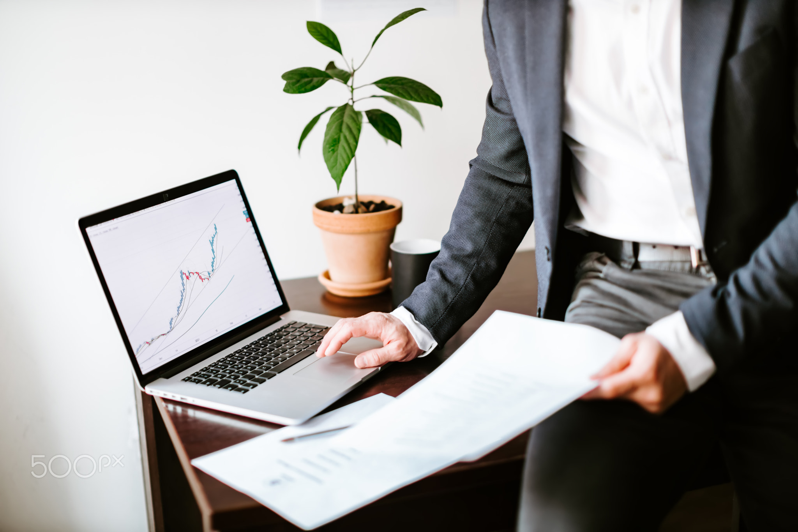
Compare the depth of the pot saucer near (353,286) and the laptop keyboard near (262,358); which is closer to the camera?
laptop keyboard
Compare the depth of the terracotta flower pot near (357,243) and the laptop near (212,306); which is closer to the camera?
laptop
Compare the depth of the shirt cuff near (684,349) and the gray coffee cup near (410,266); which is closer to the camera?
shirt cuff
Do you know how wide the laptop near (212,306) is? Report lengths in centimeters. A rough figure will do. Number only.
38
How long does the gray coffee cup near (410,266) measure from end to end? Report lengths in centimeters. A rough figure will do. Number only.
12
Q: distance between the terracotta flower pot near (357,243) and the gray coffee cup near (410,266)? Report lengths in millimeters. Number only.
116
